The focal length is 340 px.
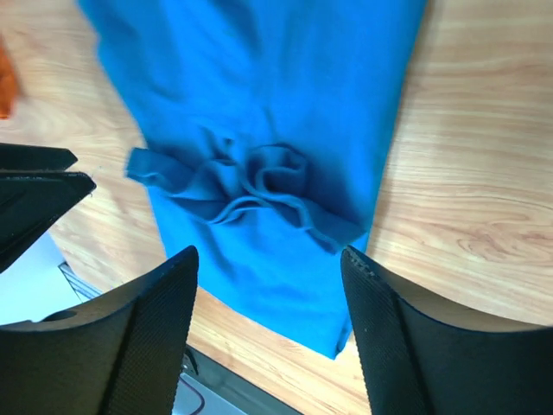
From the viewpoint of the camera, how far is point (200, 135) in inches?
9.47

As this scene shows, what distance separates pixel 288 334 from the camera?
293 mm

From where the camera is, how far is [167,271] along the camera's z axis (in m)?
0.106

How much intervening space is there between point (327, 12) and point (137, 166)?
0.614 ft

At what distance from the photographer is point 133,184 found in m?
0.356

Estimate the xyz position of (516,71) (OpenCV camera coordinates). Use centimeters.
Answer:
(9.8, -5.4, 13.3)

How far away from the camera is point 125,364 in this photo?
0.073 metres

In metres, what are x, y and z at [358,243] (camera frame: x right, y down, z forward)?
(0.053, 0.023, 0.208)

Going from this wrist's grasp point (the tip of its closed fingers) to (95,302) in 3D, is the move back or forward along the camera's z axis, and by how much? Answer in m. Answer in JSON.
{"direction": "back", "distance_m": 0.065}

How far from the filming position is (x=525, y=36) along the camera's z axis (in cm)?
12.6

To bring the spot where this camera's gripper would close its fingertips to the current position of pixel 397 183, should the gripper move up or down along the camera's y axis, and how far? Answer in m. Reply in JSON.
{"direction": "up", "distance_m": 0.033}

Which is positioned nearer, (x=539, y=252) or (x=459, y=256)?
(x=539, y=252)

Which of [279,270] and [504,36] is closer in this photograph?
[504,36]

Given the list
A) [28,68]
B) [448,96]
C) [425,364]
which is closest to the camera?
[425,364]

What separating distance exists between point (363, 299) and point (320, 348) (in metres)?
0.193

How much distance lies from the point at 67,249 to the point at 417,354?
0.721m

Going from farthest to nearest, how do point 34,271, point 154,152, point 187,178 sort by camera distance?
1. point 34,271
2. point 154,152
3. point 187,178

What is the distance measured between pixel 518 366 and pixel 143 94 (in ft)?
0.862

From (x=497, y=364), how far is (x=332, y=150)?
0.492 feet

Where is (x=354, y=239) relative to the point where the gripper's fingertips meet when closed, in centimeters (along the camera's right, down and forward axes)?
(4.9, -0.1, 4.6)

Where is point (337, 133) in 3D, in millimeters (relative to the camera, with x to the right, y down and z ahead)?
(35, -40, 183)

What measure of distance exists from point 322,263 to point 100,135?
10.29 inches

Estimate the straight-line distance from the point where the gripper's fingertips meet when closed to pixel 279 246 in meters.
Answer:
0.093

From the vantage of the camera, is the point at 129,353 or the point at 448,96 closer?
the point at 129,353

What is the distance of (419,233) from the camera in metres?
0.198

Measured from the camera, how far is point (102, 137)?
339 millimetres

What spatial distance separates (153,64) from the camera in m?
0.223
